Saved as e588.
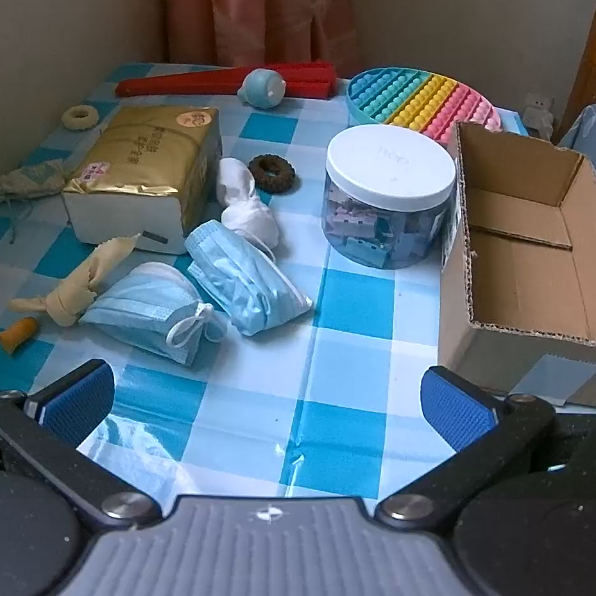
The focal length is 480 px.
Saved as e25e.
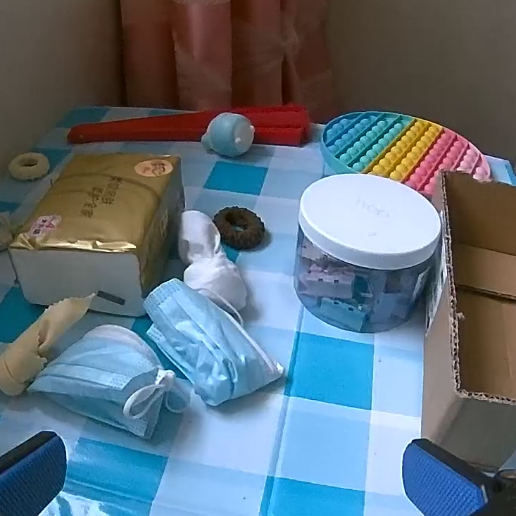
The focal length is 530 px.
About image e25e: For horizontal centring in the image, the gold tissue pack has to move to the right.
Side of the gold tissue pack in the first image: left.
